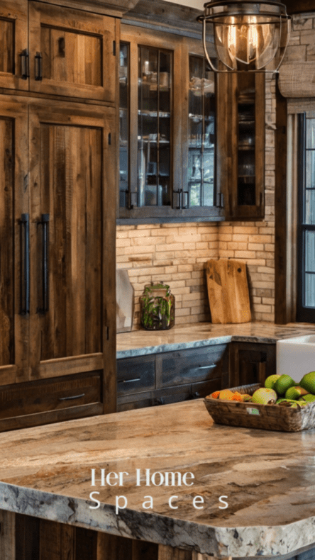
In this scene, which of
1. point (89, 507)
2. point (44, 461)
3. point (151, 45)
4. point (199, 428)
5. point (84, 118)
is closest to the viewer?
point (89, 507)

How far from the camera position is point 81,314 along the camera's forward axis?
4.53 m

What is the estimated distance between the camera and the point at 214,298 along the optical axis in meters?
6.23

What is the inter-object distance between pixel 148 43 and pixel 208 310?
2.00m

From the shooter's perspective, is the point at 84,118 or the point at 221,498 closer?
the point at 221,498

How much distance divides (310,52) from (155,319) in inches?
81.0

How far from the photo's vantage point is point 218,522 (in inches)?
79.2

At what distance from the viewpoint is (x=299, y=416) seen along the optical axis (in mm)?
2968

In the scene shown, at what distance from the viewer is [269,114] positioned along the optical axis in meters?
6.01

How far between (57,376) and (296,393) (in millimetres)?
1663

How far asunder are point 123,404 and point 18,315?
3.38 feet

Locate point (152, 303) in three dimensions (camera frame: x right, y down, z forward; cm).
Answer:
(-4, 15, 580)

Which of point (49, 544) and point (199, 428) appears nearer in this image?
point (49, 544)

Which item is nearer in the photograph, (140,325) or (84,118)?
(84,118)

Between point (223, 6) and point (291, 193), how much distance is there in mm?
3230

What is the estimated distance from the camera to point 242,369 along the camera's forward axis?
5613 millimetres

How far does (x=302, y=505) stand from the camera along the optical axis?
2.17 meters

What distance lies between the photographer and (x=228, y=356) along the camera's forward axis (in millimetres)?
5609

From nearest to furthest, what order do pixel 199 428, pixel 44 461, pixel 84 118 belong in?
pixel 44 461 → pixel 199 428 → pixel 84 118

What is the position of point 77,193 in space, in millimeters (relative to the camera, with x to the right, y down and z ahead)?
(-405, -437, 4461)

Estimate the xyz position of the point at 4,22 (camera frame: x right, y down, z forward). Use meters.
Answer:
(-0.71, -1.20, 4.09)

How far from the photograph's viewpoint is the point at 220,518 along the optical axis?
2049mm

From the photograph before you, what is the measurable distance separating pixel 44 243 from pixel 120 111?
1229 millimetres
